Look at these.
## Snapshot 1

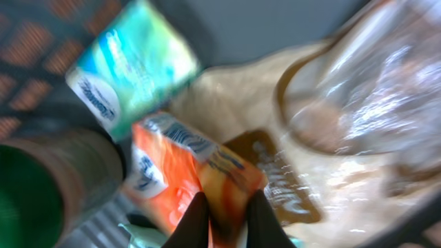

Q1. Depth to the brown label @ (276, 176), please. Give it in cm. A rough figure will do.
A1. 14

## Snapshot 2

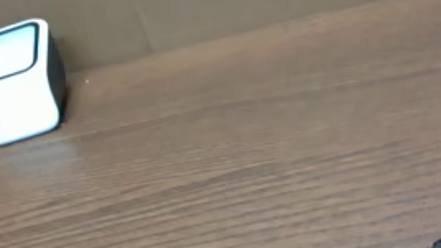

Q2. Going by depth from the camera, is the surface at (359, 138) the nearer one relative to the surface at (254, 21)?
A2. yep

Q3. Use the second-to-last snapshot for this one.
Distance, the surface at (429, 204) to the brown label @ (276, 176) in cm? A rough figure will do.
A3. 10

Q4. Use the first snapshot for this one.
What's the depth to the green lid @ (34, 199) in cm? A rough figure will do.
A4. 10

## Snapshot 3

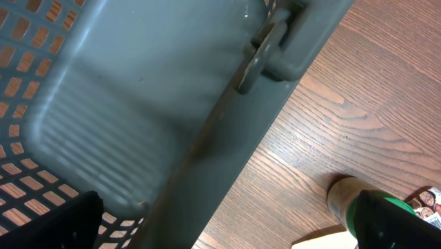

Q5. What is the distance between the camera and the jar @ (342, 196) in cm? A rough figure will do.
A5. 28

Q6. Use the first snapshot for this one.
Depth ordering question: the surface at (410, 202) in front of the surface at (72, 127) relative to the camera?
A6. yep

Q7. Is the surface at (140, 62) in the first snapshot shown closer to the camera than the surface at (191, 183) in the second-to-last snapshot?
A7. yep

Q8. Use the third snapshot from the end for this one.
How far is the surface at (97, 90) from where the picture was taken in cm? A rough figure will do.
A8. 14

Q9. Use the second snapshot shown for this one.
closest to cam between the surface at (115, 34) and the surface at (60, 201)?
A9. surface at (60, 201)

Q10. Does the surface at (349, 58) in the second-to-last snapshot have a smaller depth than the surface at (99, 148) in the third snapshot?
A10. nope

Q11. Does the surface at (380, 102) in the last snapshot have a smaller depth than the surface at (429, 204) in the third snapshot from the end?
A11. nope

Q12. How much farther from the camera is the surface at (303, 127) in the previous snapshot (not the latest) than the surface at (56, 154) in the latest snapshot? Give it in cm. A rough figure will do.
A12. 11

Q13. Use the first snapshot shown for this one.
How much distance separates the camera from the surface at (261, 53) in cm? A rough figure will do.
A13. 15

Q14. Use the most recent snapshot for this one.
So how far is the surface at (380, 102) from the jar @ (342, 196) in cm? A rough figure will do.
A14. 15

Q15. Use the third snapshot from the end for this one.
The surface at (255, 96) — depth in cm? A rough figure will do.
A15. 13

